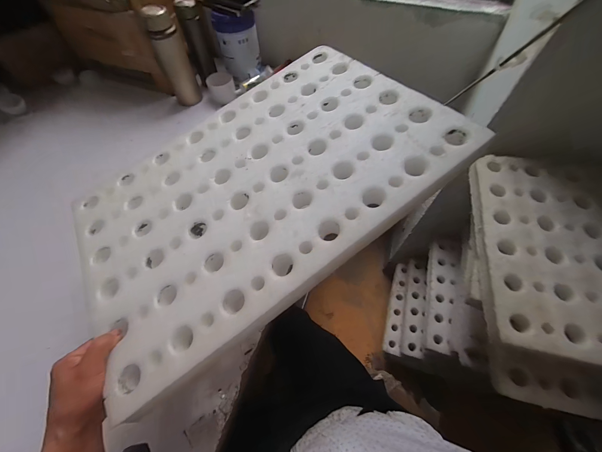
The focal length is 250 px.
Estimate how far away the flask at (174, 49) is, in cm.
73.4
